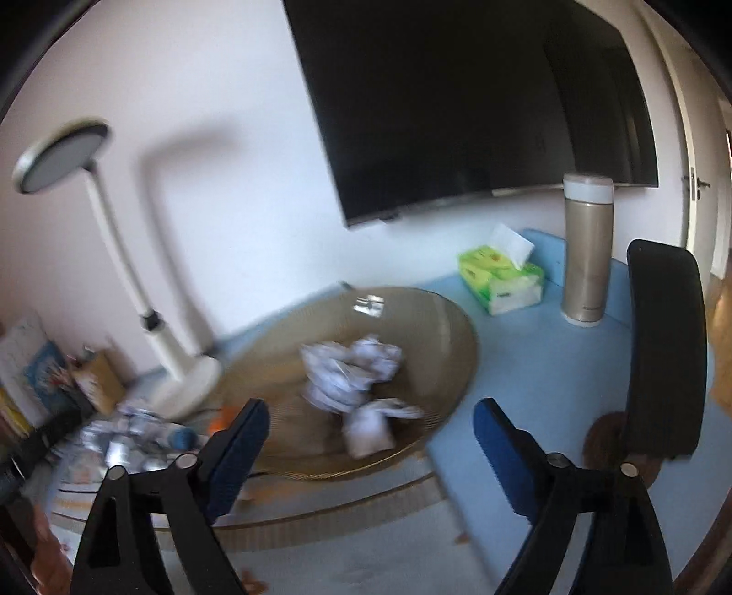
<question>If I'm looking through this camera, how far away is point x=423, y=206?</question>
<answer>Maybe 36.0 centimeters.</answer>
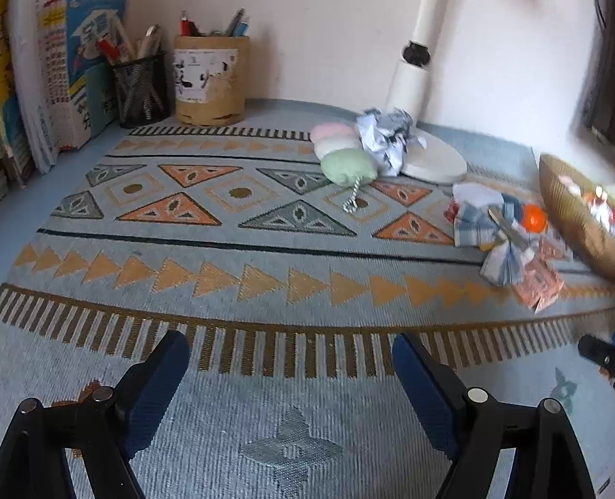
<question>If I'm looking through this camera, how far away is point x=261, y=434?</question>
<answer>Maybe 11.0 centimeters.</answer>
